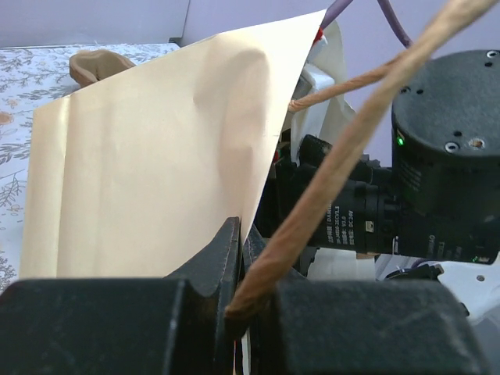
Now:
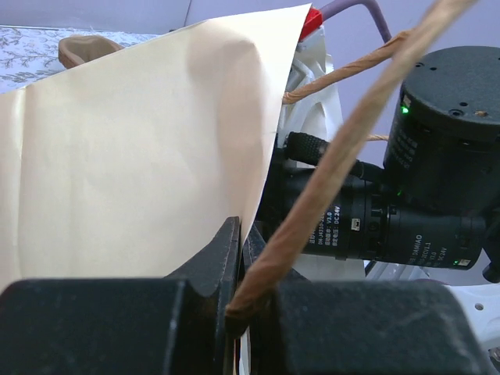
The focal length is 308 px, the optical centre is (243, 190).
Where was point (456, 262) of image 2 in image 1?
moved
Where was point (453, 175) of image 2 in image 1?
moved
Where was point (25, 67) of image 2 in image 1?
[39, 85]
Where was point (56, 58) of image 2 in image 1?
[67, 74]
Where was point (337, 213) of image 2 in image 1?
moved
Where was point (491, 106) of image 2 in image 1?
moved
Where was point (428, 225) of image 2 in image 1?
moved
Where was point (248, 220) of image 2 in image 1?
moved
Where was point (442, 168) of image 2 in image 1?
moved
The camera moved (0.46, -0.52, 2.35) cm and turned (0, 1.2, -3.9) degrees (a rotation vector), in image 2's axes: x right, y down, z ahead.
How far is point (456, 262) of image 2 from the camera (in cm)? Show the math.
In image 1: it moved, so can't triangulate
Estimated depth ≈ 16.8 cm
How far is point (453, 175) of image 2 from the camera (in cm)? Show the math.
In image 1: it moved, so can't triangulate
Estimated depth ≈ 13.4 cm
